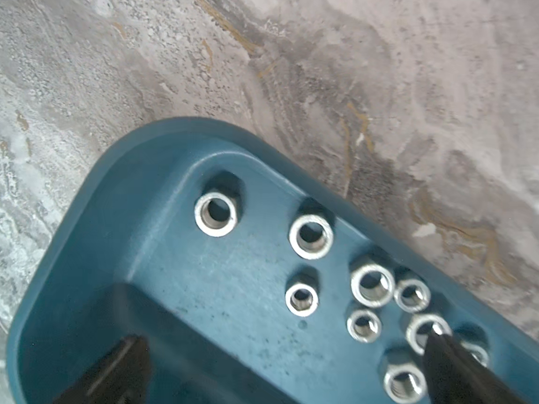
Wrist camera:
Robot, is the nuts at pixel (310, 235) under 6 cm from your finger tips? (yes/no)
No.
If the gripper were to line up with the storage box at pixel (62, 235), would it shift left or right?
Left.
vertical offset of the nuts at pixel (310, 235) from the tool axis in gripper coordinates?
Down by 0.025 m.
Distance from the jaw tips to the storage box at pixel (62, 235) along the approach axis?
About 0.036 m.
